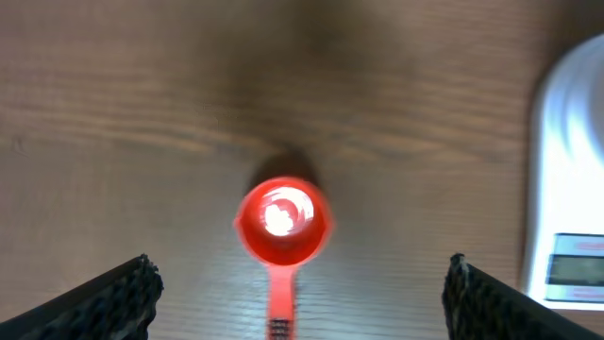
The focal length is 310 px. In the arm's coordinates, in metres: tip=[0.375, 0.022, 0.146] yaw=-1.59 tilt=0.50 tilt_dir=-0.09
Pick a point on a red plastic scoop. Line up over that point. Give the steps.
Red plastic scoop: pixel (284, 225)
Spot straight below the gripper: (294, 223)
Offset right in the picture ≈ -0.008 m
Offset up in the picture ≈ -0.002 m
Picture right, in the arm's axes = (cos(yaw), sin(yaw)) = (cos(-1.59), sin(-1.59)) = (-0.019, -1.000)
Picture up, in the arm's axes = (-sin(yaw), cos(yaw)) = (1.000, -0.019)
Move = offset right × picture right + offset up × picture up = -0.008 × (-0.019, -1.000) + (-0.002) × (1.000, -0.019) = (-0.002, 0.008) m
Target = tip + move = (0.375, 0.022) + (-0.002, 0.008) = (0.373, 0.030) m
Distance to move = √((-0.002)² + 0.008²) = 0.008 m
Already lined up (within 0.02 m)? 0.008 < 0.02, so yes
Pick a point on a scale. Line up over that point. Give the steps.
Scale: pixel (562, 278)
Spot straight below the gripper: (294, 223)
Offset right in the picture ≈ 0.210 m
Offset up in the picture ≈ -0.041 m
Picture right, in the arm's axes = (cos(yaw), sin(yaw)) = (cos(-1.59), sin(-1.59)) = (-0.019, -1.000)
Picture up, in the arm's axes = (-sin(yaw), cos(yaw)) = (1.000, -0.019)
Move = offset right × picture right + offset up × picture up = 0.210 × (-0.019, -1.000) + (-0.041) × (1.000, -0.019) = (-0.045, -0.209) m
Target = tip + move = (0.375, 0.022) + (-0.045, -0.209) = (0.330, -0.187) m
Distance to move = √((-0.045)² + (-0.209)²) = 0.214 m
Already lined up (within 0.02 m)? 0.214 ≥ 0.02, so no
